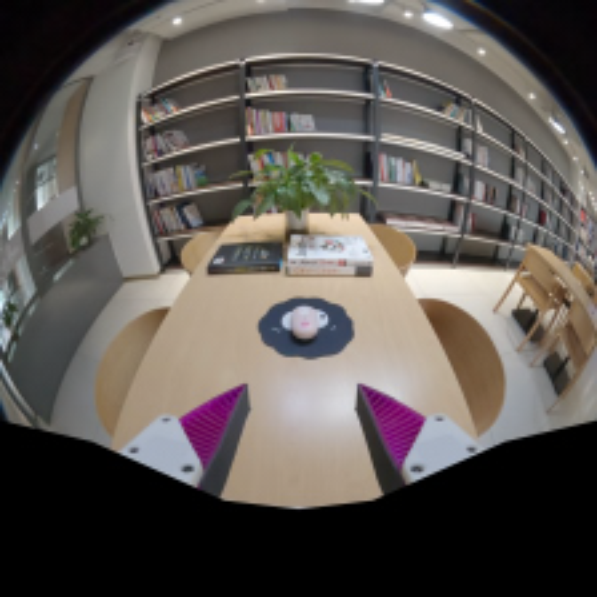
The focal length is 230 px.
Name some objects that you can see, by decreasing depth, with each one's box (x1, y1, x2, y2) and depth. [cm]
1. white book: [184, 203, 203, 229]; 209.8 cm
2. wooden chair: [370, 224, 416, 277]; 104.6 cm
3. wooden chair: [181, 232, 221, 275]; 104.5 cm
4. black book: [208, 243, 283, 275]; 77.3 cm
5. white book: [288, 235, 373, 267]; 75.2 cm
6. green potted plant: [229, 147, 376, 232]; 70.0 cm
7. wooden chair: [418, 298, 506, 434]; 55.4 cm
8. black scalloped placemat: [259, 298, 354, 360]; 52.2 cm
9. pink round object: [291, 306, 317, 341]; 50.8 cm
10. wooden chair: [96, 309, 168, 434]; 50.0 cm
11. wooden table: [112, 213, 477, 506]; 32.0 cm

